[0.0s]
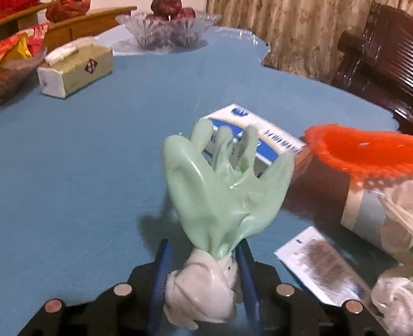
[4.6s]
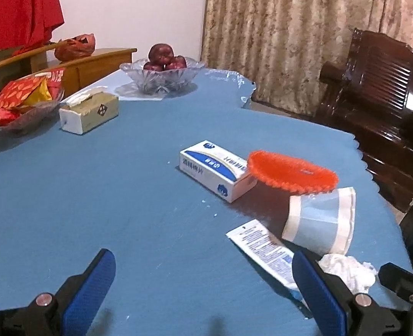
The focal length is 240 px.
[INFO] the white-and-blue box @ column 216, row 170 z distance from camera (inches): 12.0
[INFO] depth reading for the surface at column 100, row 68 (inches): 48.2
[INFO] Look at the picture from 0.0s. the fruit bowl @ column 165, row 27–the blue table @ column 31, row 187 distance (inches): 17.3
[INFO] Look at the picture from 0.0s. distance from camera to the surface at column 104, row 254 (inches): 5.9
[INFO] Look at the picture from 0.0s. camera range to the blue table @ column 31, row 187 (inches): 7.4
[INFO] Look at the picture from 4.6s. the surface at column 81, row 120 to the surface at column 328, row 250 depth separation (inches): 8.3
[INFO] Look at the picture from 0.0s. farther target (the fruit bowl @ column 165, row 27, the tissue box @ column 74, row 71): fruit bowl
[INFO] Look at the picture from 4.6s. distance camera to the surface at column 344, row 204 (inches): 8.6
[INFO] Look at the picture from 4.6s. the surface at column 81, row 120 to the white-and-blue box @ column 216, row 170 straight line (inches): 12.2
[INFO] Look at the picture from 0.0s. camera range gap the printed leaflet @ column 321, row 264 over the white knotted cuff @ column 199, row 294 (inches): 2.7
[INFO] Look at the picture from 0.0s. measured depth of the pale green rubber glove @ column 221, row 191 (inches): 4.3
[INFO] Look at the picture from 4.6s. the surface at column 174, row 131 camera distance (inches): 18.3
